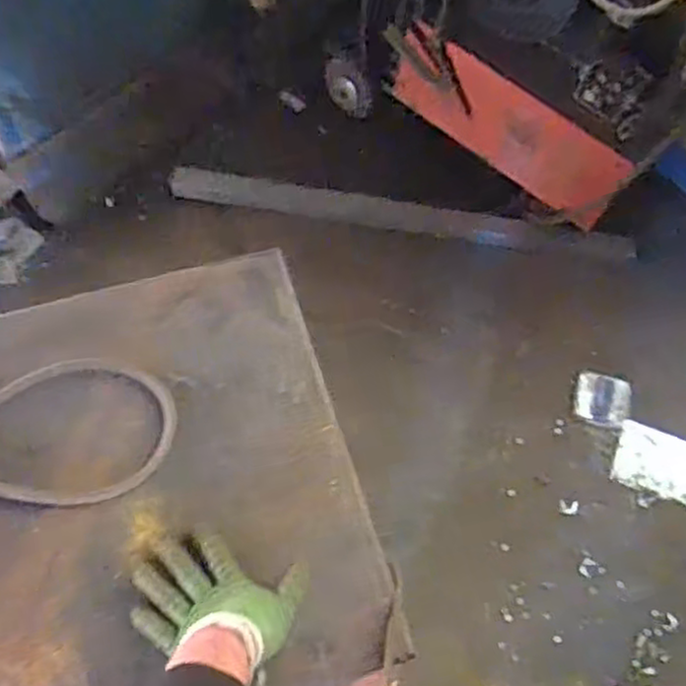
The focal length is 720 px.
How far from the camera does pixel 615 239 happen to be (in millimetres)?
1674

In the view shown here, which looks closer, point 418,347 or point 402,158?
point 418,347

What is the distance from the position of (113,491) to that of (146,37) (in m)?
1.110

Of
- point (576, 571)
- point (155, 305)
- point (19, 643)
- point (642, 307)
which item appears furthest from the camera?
point (642, 307)

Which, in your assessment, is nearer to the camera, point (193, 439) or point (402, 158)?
point (193, 439)

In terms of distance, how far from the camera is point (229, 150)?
1.697m

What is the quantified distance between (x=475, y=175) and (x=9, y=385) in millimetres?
1237

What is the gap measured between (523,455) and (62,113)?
1149 millimetres

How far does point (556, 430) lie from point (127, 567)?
103.2 centimetres

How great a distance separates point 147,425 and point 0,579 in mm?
206

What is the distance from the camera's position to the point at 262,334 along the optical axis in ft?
2.668

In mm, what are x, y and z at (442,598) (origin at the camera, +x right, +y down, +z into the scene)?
(188, 491, 1348)

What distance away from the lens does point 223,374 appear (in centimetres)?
79.0

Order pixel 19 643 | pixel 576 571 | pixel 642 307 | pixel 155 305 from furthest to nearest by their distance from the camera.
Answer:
pixel 642 307
pixel 576 571
pixel 155 305
pixel 19 643

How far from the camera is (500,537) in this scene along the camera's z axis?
4.565 ft

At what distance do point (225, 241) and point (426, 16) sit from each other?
2.030ft

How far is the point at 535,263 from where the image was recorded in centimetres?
163.3

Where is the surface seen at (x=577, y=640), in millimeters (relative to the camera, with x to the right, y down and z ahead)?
(437, 560, 1327)

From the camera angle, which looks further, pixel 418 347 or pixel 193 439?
pixel 418 347

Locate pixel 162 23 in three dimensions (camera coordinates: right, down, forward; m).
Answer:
(-0.370, -0.644, 1.514)

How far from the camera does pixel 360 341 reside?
154.1cm

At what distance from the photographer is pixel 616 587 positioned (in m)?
1.386

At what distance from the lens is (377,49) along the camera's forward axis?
5.380 ft
